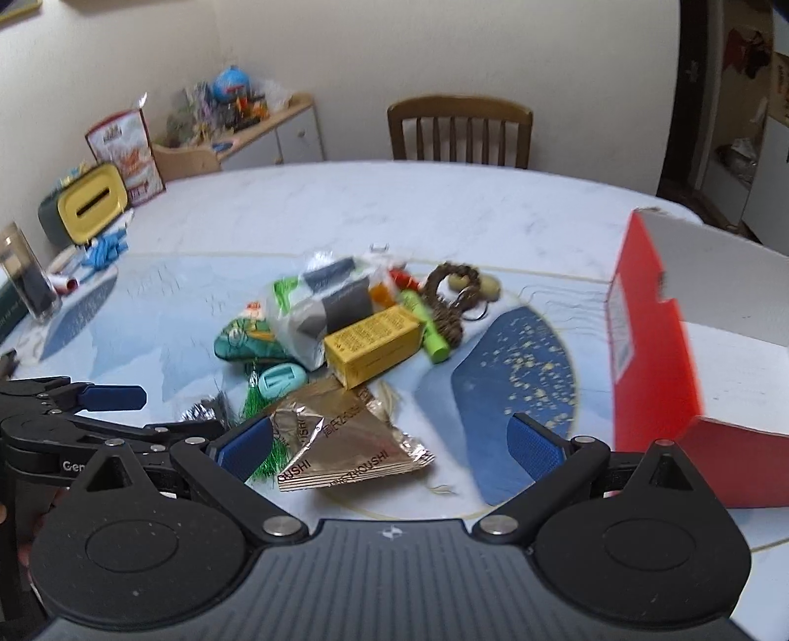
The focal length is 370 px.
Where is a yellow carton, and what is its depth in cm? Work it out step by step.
Pixel: (371, 345)
Opposite edges: (329, 367), (419, 322)
Span in pixels = √((419 - 329)² + (367 - 322)²) = 101 px
Real span ≈ 7.9 cm
Distance from the camera = focal length · real span / span in pixels = 370 · 7.9 / 101 = 28.9 cm
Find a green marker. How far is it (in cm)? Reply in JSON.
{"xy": [437, 348], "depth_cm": 29.2}
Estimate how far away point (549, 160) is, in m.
1.129
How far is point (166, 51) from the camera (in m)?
0.757
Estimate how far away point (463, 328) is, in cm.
32.2
